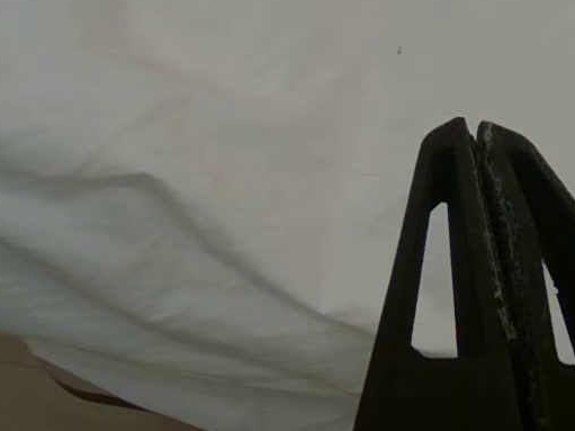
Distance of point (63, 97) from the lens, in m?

Close to 0.285 m.

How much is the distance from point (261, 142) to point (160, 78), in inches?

Best guess: 2.1 in.

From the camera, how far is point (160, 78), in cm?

About 31.8 cm from the camera.

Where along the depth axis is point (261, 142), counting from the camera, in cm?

Point (261, 142) sits about 34.0 cm away.

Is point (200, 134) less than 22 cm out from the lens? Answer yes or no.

No

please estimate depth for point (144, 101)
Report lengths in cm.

29.4 cm, roughly.

